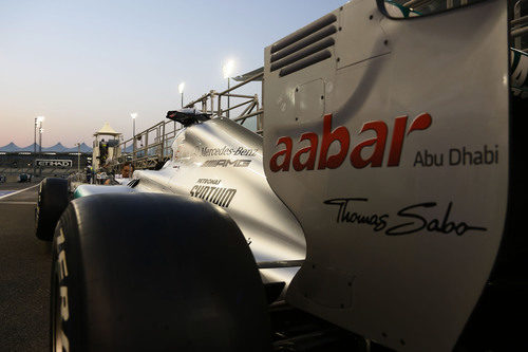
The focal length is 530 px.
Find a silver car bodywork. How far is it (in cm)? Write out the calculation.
Position in the image: (229, 188)
Edge pixels: (172, 148), (303, 247)
Size in the image = √((303 − 172)² + (247 − 148)²) = 164 px
Actual size ≈ 95.0 cm
Depth = focal length × actual size ÷ size in the image = 530 × 95.0 ÷ 164 = 307.0 cm
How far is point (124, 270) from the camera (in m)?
2.245
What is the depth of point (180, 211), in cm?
236.3
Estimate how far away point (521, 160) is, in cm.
240.1
